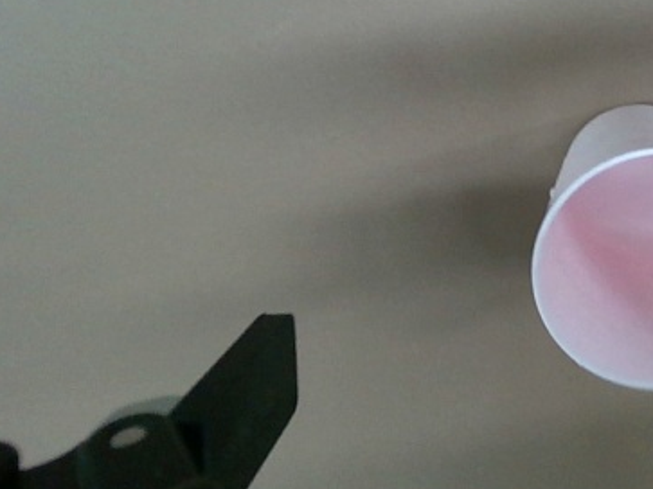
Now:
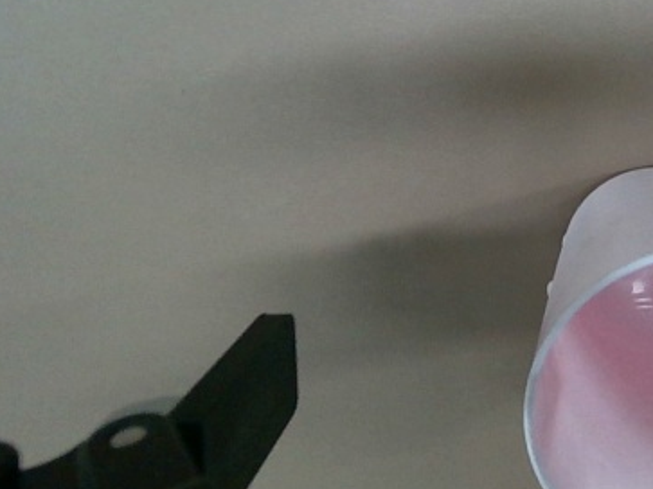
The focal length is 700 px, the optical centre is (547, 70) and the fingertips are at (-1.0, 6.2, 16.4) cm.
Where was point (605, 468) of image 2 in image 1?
[593, 323]
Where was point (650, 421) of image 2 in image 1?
[630, 298]
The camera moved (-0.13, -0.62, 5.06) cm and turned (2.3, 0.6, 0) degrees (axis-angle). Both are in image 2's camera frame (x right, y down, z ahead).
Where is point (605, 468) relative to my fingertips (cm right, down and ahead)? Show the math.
Match in image 1: (593, 323)
Lens distortion: small
Corrected for the turn = (593, 323) rotated by (-2.3, -0.6, 0) degrees = (586, 355)
Parallax in y = 355 - 468 = -113 px
Pixels from centre = 355 - 70 = 285 px
Depth = (focal length * move down - pixels from centre * move ahead) / parallax = (700 * (-0.62) - 285 * 5.06) / (-113) = (-434 - 1442.1) / (-113) = -1876.1 / (-113) = 16.6 cm
Right of the camera = (x - centre x) * depth / focal length = (605 - 547) * 16.6 / 700 = 1.4 cm
Down from the camera = (y - centre y) * depth / focal length = (468 - 70) * 16.6 / 700 = 9.4 cm
From the fingertips = (right, down, depth) - fingertips = (1.4, 9.4, 16.6) - (-1.0, 6.2, 16.4) = (2.4, 3.2, 0.2) cm
Between the fingers? no
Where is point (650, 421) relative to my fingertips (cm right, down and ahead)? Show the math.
Match in image 1: (630, 298)
Lens distortion: small
Corrected for the turn = (630, 298) rotated by (-2.3, -0.6, 0) degrees = (624, 329)
Parallax in y = 329 - 421 = -92 px
Pixels from centre = 329 - 70 = 259 px
Depth = (focal length * move down - pixels from centre * move ahead) / parallax = (700 * (-0.62) - 259 * 5.06) / (-92) = (-434 - 1310.54) / (-92) = -1744.54 / (-92) = 19.0 cm
Right of the camera = (x - centre x) * depth / focal length = (650 - 547) * 19.0 / 700 = 2.8 cm
Down from the camera = (y - centre y) * depth / focal length = (421 - 70) * 19.0 / 700 = 9.5 cm
From the fingertips = (right, down, depth) - fingertips = (2.8, 9.5, 19.0) - (-1.0, 6.2, 16.4) = (3.8, 3.3, 2.6) cm
Between the fingers? no
